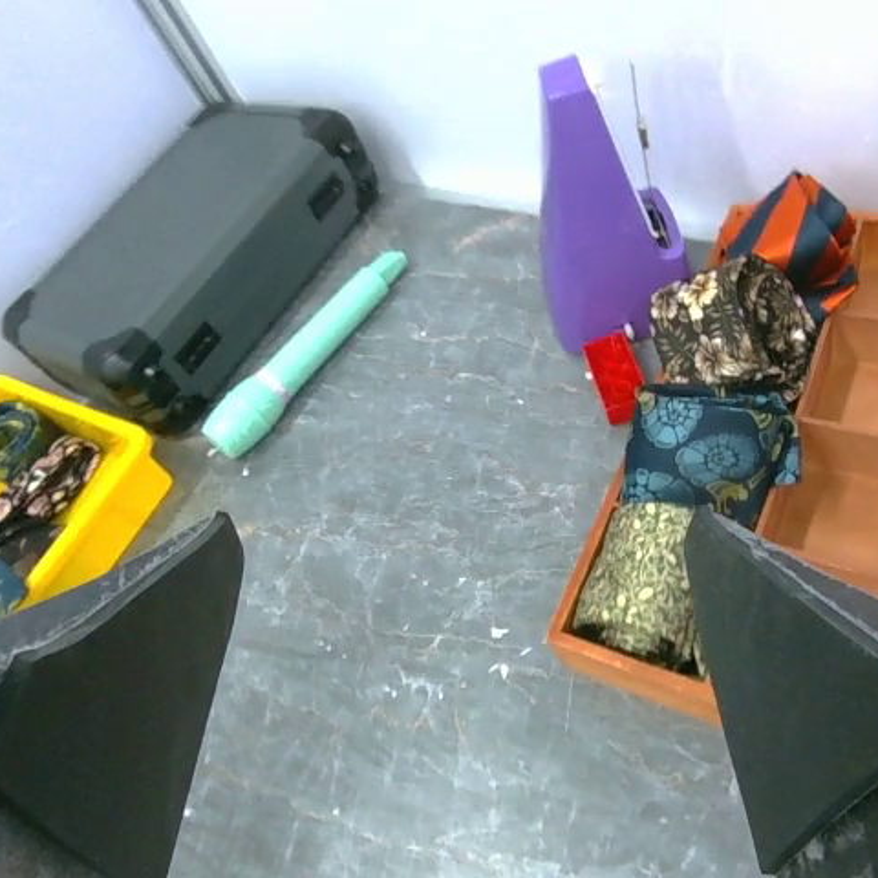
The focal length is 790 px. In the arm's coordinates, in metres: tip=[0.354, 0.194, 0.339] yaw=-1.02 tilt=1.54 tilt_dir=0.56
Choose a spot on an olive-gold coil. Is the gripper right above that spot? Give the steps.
Olive-gold coil: at (646, 578)
Going straight down, the gripper lands at: (665, 850)
Offset right in the picture ~ 0.016 m (measured in the arm's xy plane; from this camera angle, the point appears left of the landing spot)
Offset up in the picture ~ 0.106 m
Picture right, in the arm's axes = (cos(yaw), sin(yaw)) = (cos(-1.02), sin(-1.02)) = (0.523, -0.852)
Picture up, in the arm's axes = (-sin(yaw), cos(yaw)) = (0.852, 0.523)
Move = offset right * picture right + offset up * picture up = 0.016 * (0.523, -0.852) + 0.106 * (0.852, 0.523) = (0.099, 0.042) m
New position = tip + move = (0.354, 0.194) + (0.099, 0.042) = (0.453, 0.236) m
Length of the move = sqrt(0.099**2 + 0.042**2) = 0.108 m
Lined up (within 0.02 m)? 0.108 >= 0.02, so no
